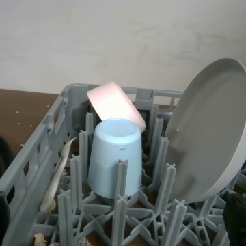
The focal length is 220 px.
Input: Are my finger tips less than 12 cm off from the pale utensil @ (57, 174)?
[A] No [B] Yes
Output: [A] No
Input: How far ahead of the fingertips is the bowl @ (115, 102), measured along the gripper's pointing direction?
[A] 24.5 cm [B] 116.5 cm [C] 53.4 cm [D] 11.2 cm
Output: [A] 24.5 cm
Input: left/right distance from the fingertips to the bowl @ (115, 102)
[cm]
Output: 0.2 cm to the right
